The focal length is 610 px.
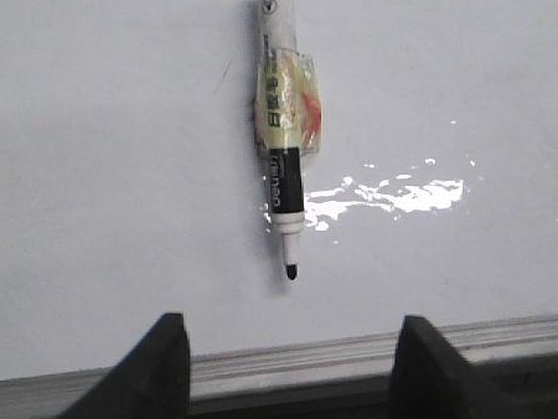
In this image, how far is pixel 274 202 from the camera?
0.260 meters

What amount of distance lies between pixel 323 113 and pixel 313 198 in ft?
0.131

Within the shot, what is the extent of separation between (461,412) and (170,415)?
45 millimetres

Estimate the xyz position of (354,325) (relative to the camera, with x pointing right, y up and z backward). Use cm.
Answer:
(3.5, -5.4, -28.7)

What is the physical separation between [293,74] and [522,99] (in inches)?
4.50

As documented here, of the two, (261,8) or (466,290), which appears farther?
(466,290)

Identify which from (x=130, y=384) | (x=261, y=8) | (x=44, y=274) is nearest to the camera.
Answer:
(x=130, y=384)

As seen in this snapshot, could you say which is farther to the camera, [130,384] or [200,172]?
[200,172]

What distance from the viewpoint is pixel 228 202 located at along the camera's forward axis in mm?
279

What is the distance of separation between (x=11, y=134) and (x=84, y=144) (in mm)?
31

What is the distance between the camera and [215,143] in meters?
0.277

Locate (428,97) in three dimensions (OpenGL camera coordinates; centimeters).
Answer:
(7.0, 5.3, -28.3)

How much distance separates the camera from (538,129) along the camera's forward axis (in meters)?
0.288

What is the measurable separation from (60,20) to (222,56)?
2.82 inches

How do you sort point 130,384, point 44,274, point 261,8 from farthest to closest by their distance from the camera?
1. point 44,274
2. point 261,8
3. point 130,384

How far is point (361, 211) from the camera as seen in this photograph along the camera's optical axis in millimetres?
284

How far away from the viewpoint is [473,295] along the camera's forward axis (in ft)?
0.953

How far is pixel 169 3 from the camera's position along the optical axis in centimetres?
27.2

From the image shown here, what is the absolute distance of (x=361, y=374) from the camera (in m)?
0.284

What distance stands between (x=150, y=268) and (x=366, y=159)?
11.0cm

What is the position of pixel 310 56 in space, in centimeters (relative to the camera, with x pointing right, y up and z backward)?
(1.4, 6.9, -27.4)

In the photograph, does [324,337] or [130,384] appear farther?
[324,337]

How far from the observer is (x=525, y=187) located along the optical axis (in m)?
0.289
